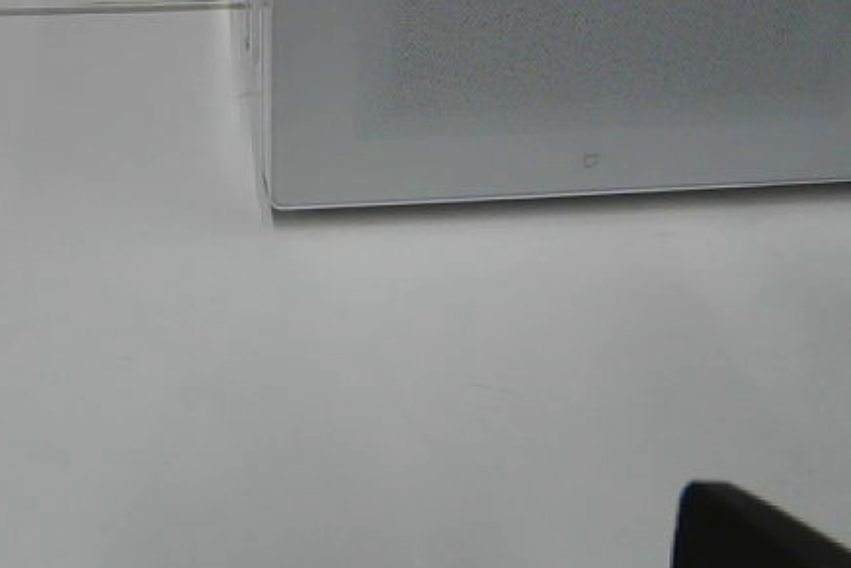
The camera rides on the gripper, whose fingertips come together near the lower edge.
How far does the microwave seen at (459, 43) sit from the gripper fingertips? No need to be exact.

Around 37 centimetres

